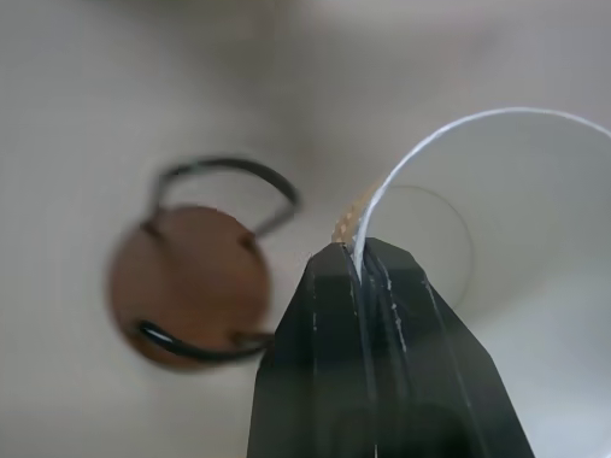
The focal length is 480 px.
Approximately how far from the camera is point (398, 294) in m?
0.071

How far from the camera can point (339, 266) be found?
0.263ft

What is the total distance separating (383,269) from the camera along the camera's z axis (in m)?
0.077

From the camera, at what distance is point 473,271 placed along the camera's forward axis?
158 millimetres

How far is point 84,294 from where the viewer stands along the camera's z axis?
289 millimetres

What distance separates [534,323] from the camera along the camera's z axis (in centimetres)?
13.0

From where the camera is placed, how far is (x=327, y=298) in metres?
0.073

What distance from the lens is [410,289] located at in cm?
7.3
